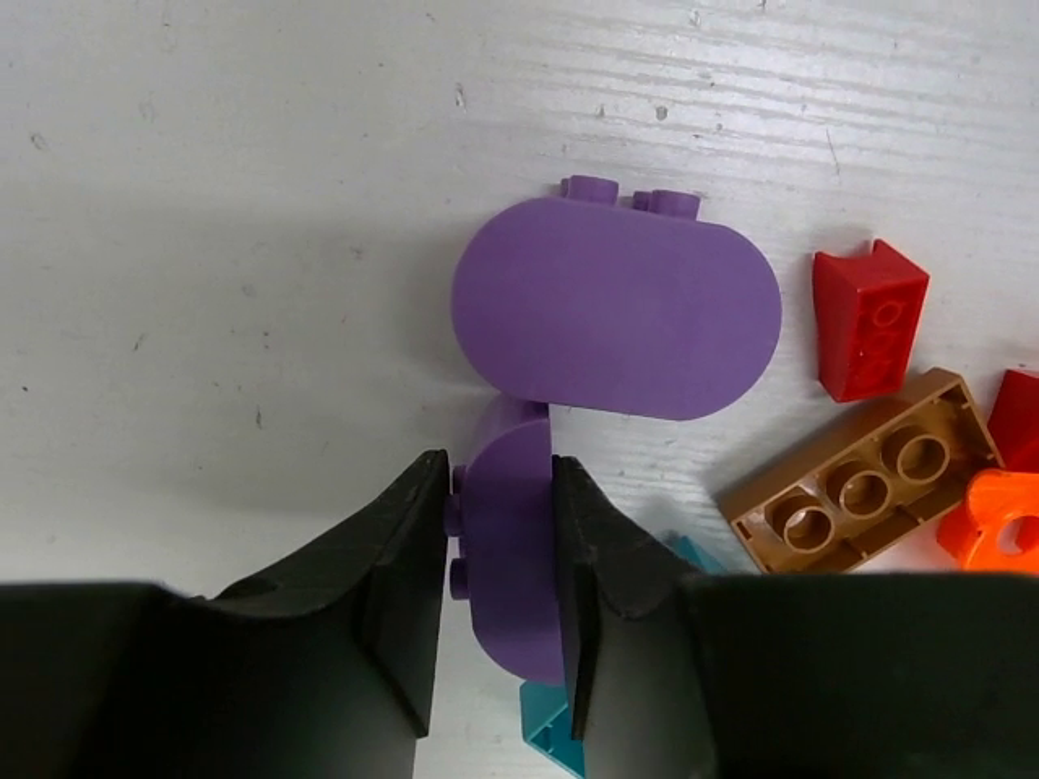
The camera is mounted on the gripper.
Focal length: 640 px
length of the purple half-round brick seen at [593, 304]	0.063 metres
